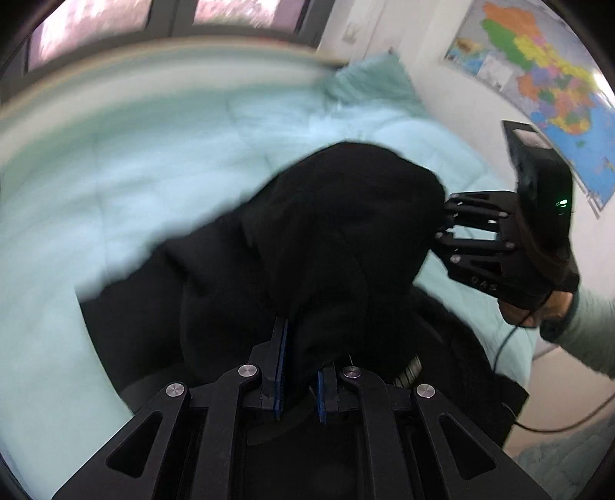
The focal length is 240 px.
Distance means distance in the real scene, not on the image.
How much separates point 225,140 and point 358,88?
1.732 feet

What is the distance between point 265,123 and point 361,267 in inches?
24.44

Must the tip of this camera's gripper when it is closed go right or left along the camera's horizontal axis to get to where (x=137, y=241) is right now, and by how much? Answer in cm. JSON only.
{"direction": "left", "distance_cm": 26.0}

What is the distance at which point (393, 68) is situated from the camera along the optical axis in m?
0.581

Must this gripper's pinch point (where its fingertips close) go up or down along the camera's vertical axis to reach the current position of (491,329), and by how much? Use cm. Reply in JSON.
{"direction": "down", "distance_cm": 11.0}

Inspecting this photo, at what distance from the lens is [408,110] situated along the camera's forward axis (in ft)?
2.114

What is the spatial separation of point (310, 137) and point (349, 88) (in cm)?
31.5

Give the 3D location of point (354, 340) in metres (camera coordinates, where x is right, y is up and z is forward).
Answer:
(0.020, -0.031, 0.088)

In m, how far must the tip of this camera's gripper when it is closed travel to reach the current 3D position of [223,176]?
0.399

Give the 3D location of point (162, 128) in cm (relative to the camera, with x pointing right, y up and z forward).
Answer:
(-34.8, 33.2, 44.0)

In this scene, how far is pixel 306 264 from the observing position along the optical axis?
0.102 meters

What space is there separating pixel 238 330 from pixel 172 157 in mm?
455

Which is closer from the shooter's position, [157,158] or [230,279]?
[230,279]

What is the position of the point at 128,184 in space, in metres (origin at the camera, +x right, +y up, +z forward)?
(-0.335, 0.150, 0.346)

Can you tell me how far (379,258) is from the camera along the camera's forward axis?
10.1 centimetres

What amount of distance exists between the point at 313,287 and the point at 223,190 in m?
0.381

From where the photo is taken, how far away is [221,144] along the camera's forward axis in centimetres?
48.2

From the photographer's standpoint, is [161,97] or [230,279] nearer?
[230,279]

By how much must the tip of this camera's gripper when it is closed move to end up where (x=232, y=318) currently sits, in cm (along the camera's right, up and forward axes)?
(-4.2, 0.1, 0.4)

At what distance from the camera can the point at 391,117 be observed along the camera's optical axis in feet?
2.058

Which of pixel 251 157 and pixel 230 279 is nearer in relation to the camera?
pixel 230 279

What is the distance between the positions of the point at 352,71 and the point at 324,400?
0.923 meters

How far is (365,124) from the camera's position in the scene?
63.3cm

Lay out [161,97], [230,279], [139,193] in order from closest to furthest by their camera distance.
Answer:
1. [230,279]
2. [139,193]
3. [161,97]

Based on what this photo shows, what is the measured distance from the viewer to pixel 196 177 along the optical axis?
0.411 metres

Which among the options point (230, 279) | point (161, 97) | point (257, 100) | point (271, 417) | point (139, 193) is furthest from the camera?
point (257, 100)

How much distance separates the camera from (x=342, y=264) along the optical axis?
0.321ft
